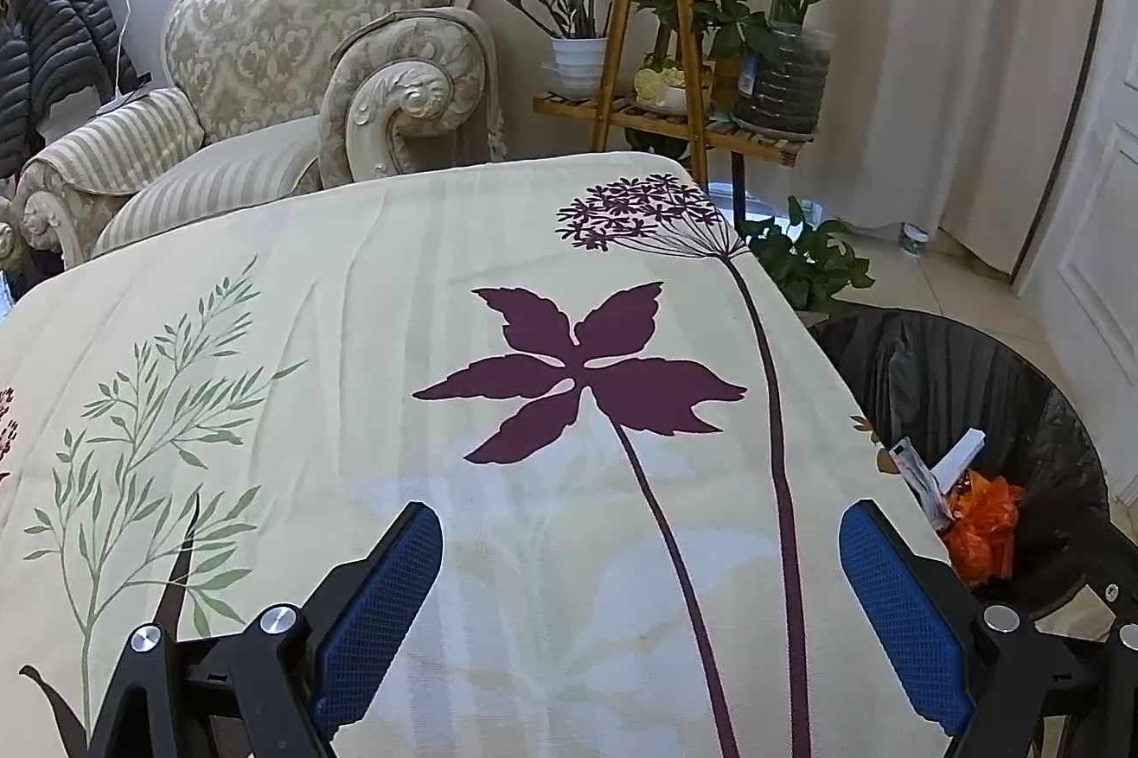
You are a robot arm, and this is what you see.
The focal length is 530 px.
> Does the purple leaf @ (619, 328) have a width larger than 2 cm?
Yes
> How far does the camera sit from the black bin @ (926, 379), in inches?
Approximately 15.3 in
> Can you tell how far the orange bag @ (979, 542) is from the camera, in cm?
Approximately 29.1 cm
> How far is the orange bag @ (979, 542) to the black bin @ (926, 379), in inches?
Approximately 5.7 in
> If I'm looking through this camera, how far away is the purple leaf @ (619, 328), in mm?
Approximately 250 mm
